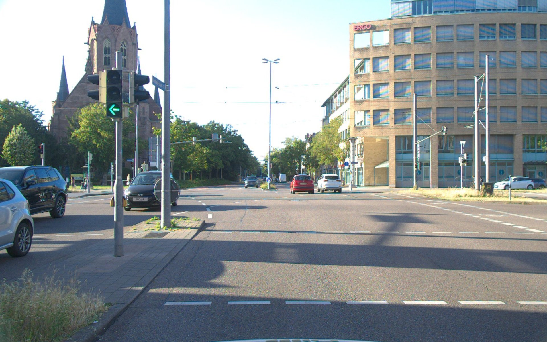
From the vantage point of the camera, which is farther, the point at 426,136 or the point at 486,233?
the point at 426,136

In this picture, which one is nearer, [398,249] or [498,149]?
[398,249]

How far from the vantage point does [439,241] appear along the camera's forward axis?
10122 millimetres

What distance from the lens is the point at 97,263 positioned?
25.1 ft

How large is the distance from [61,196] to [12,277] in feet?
33.1

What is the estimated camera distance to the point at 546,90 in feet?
203

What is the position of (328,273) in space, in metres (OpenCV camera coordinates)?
(0.76, 1.51, 6.90)

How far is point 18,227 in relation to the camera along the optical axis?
8.32 m

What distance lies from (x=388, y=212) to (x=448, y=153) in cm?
4973

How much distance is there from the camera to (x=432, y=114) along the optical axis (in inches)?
2445

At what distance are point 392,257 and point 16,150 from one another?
55517 millimetres

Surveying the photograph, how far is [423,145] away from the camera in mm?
62984

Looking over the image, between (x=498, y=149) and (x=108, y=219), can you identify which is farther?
(x=498, y=149)

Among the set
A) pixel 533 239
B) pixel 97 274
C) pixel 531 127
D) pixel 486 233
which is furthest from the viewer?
pixel 531 127

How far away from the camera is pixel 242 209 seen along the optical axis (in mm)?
18665

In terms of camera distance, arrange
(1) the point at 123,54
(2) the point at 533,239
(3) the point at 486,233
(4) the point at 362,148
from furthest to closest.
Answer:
(4) the point at 362,148 > (3) the point at 486,233 > (2) the point at 533,239 > (1) the point at 123,54

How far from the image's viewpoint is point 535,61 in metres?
61.7

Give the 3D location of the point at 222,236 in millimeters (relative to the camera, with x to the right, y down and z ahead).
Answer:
(-1323, 1529, 10883)

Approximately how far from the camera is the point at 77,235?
1146 cm

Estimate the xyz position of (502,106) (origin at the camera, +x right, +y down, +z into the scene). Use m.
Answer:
(30.04, -7.82, 61.44)

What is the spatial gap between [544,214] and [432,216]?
14.9 ft

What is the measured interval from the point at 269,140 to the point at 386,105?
762 inches

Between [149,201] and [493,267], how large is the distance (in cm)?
1389
